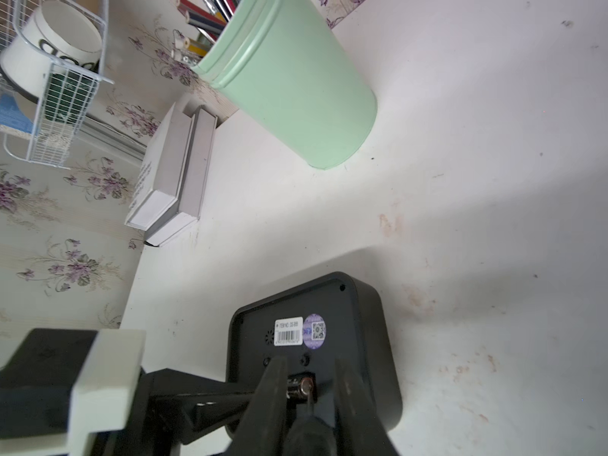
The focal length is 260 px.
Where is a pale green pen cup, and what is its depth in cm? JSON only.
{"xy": [277, 64], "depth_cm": 19.4}
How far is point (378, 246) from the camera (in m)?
0.221
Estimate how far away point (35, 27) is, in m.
0.301
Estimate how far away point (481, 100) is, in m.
0.202
